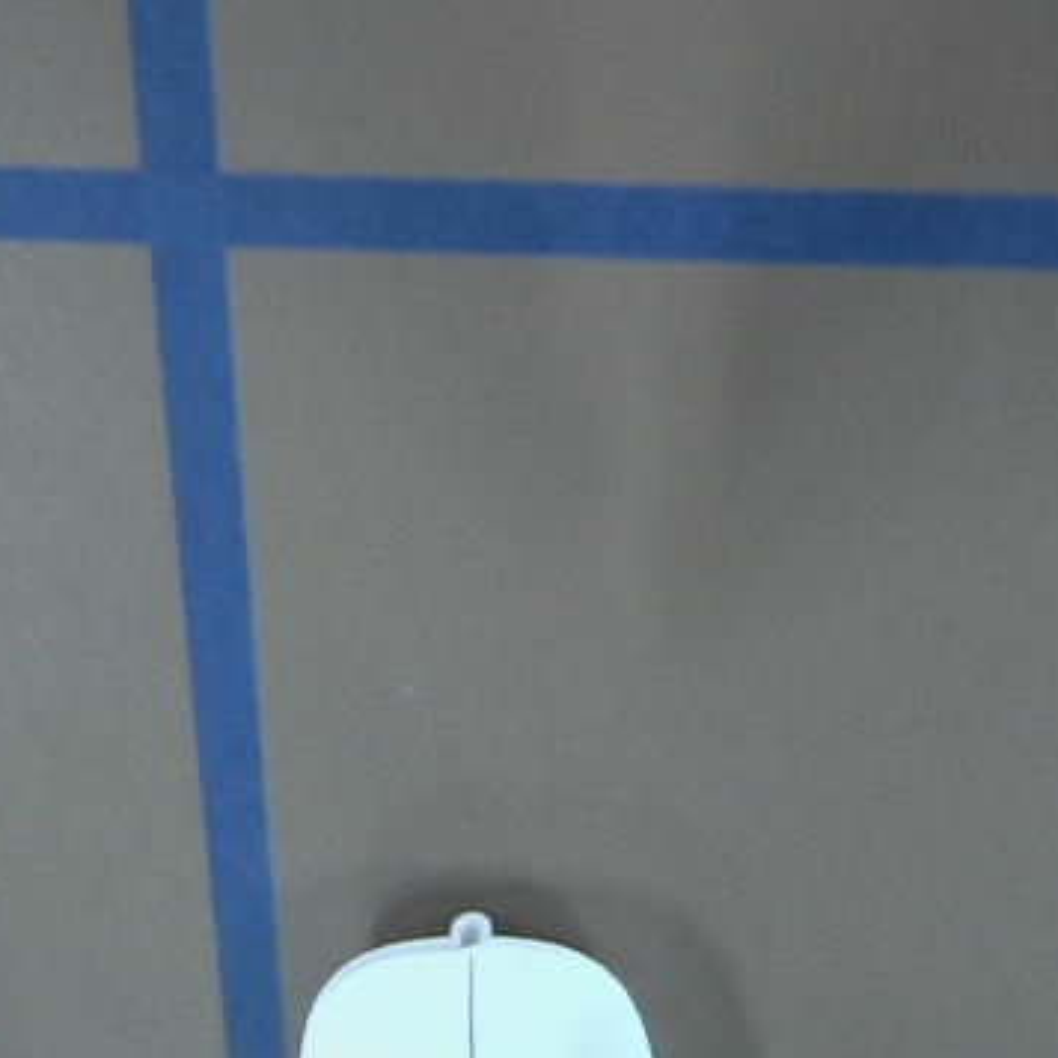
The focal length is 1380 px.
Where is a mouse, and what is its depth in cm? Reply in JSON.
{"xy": [476, 994], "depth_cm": 20.5}
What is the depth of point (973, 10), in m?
0.166
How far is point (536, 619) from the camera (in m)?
0.201
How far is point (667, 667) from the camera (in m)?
0.203
